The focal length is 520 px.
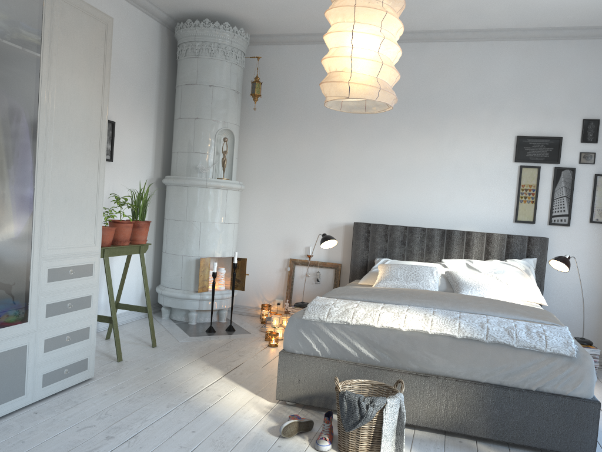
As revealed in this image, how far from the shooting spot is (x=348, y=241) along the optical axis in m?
5.07

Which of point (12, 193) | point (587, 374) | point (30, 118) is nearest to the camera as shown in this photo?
point (587, 374)

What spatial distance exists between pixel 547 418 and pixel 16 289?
321cm

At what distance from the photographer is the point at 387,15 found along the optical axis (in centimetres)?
206

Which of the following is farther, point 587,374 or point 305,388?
point 305,388

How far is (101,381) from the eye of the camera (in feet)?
10.4

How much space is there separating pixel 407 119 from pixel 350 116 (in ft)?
1.79

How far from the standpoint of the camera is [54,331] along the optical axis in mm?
2854

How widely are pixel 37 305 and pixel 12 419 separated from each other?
57cm

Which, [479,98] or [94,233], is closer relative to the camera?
[94,233]

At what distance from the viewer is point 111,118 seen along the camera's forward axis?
4.30 m

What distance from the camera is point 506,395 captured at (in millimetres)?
2630

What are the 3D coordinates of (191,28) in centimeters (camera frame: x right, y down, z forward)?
(-98, -185, 466)

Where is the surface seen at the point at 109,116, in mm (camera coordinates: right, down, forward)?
(-1567, -977, 4270)

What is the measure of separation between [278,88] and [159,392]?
10.8 feet

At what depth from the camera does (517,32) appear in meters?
4.51

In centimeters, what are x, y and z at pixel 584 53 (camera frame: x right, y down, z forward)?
(241, -155, 444)

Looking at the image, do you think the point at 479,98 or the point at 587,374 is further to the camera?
the point at 479,98

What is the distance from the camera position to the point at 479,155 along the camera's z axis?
15.4 feet

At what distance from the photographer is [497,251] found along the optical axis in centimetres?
453

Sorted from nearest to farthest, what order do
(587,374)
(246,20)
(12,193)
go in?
(587,374) < (12,193) < (246,20)

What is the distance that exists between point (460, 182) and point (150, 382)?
3160mm

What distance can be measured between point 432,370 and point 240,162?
329 centimetres
